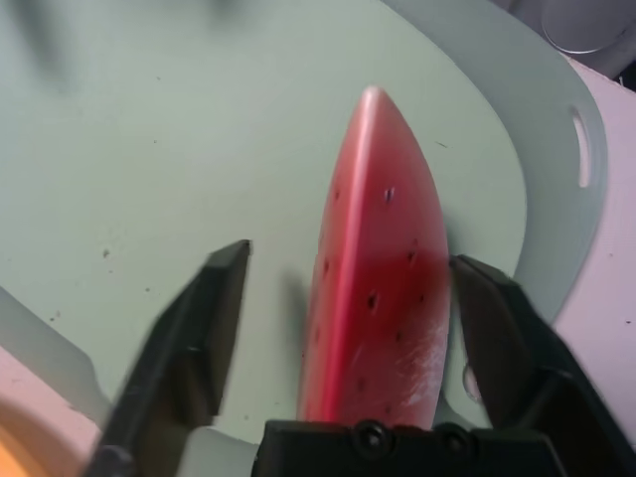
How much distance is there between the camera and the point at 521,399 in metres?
0.08

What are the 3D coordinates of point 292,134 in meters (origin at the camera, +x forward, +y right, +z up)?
(0.151, -0.010, 0.041)

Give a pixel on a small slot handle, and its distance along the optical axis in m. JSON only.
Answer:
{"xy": [583, 162], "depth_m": 0.128}

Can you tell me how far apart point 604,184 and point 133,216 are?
6.86 inches

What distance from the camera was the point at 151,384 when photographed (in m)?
0.07

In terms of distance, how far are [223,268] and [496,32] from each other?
121 mm

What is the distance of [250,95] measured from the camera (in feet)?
0.51

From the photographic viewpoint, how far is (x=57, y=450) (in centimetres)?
16.9

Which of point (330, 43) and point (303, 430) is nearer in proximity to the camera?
point (303, 430)

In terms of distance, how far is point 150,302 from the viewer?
6.34 inches

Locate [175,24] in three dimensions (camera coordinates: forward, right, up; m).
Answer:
(0.162, -0.059, 0.090)

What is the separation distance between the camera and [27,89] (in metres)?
0.18

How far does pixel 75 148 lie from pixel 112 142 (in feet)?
0.06

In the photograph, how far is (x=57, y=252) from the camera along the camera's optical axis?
0.17 metres

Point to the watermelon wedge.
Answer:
(383,288)

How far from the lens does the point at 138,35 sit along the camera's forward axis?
0.17 meters

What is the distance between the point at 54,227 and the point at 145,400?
0.457 ft

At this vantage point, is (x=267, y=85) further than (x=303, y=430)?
Yes

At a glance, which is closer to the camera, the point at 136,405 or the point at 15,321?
the point at 136,405
